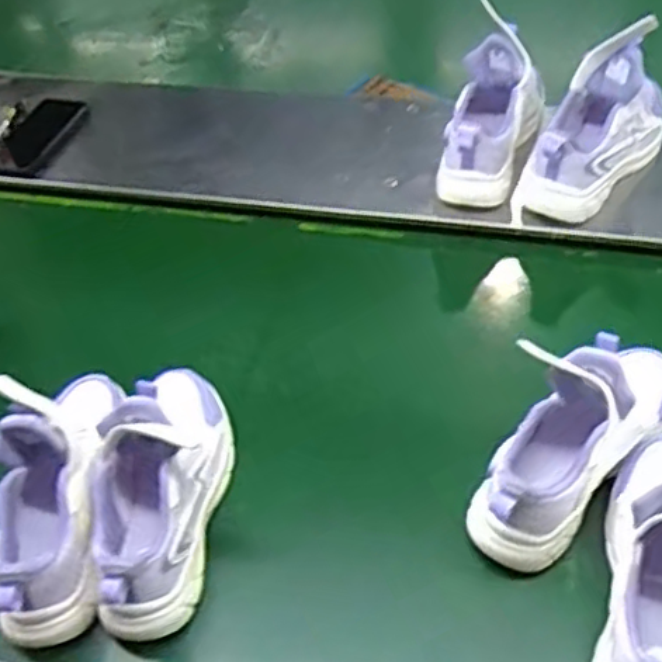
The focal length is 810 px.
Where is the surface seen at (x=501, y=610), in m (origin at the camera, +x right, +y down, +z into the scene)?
(0.145, 0.239, 0.705)

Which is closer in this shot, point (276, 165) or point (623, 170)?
point (623, 170)

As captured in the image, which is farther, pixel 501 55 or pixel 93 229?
pixel 93 229

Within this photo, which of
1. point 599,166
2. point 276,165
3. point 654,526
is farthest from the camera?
point 276,165

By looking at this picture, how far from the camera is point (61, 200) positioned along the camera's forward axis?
3.575 feet

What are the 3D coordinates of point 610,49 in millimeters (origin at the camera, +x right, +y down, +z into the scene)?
(303, -305, 880)

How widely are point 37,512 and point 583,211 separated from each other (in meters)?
0.645

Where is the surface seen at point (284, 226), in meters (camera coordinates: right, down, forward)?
(-0.057, -0.128, 1.000)

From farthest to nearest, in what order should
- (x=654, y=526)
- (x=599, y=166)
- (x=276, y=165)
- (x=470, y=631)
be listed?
(x=276, y=165), (x=599, y=166), (x=470, y=631), (x=654, y=526)

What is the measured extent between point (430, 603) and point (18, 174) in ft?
2.534

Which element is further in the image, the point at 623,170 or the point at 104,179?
the point at 104,179

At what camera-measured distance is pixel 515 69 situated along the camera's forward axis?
2.970ft

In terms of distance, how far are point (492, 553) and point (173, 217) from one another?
0.604 m

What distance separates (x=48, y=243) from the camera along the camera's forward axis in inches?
45.06

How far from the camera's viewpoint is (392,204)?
3.326ft

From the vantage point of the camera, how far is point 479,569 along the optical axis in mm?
713

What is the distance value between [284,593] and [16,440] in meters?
0.270

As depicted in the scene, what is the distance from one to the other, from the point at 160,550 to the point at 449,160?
52.3 cm

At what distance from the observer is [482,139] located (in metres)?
0.883

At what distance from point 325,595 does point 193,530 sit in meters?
0.137

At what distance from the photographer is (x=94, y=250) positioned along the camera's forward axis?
3.695ft

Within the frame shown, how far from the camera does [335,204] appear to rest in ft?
3.374

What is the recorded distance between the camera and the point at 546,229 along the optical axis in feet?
3.042
